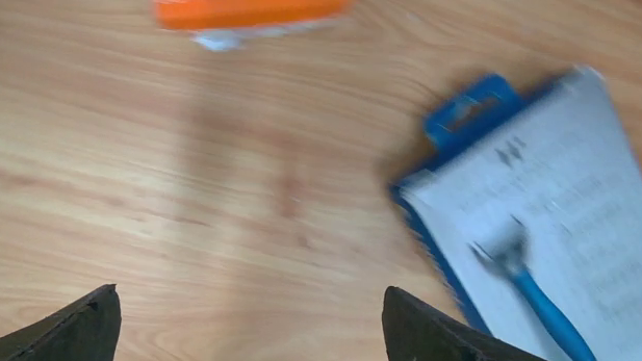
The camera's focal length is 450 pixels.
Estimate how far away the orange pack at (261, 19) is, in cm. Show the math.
Actual size ≈ 8.9 cm
Opposite edges: (156, 19), (330, 19)
Apparent size = 330 - 156 = 174 px
Distance = focal length * actual size / apparent size = 450 * 8.9 / 174 = 23.0 cm
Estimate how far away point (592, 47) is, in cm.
25.5
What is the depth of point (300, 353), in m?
0.30
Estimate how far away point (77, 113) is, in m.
0.25
